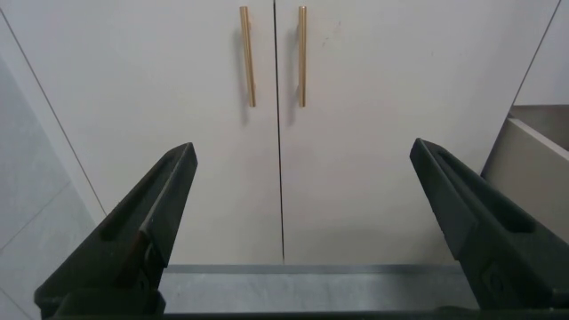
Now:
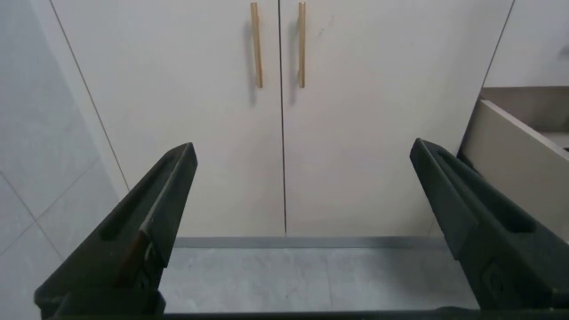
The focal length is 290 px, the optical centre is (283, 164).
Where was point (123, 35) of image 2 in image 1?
[88, 44]
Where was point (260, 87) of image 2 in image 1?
[252, 105]
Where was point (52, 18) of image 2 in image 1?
[1, 23]
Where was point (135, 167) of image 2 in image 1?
[113, 192]
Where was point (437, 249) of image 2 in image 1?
[450, 274]
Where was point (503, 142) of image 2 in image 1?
[540, 171]
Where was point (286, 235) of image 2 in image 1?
[284, 262]
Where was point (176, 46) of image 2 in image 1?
[152, 58]
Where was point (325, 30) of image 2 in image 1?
[330, 39]
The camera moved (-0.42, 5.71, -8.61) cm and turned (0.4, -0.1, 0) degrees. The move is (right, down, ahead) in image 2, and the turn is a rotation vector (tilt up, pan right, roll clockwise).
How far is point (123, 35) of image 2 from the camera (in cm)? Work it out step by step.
In image 1: (88, 44)
Lens distortion: small
With the camera's turn undone = (88, 44) rotated by (-0.4, 0.1, 0) degrees = (89, 47)
Disparity in x = 89 − 123 = -34 px
Pixels from centre = 89 − 283 = -194 px
Depth = (focal length × move right − pixels from centre × move ahead) ÷ disparity = (290 × (-0.42) − (-194) × (-8.61)) ÷ (-34) = (-121.8 − 1670.34) ÷ (-34) = -1792.14 ÷ (-34) = 52.7 cm
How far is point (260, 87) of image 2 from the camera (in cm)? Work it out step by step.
In image 1: (252, 105)
Lens distortion: small
With the camera's turn undone = (252, 105) rotated by (-0.4, 0.1, 0) degrees = (253, 107)
Disparity in y = 107 − 87 = 20 px
Pixels from centre = 107 − 164 = -57 px
Depth = (focal length × move down − pixels from centre × move ahead) ÷ disparity = (290 × 5.71 − (-57) × (-8.61)) ÷ 20 = (1655.9 − 490.77) ÷ 20 = 1165.13 ÷ 20 = 58.3 cm
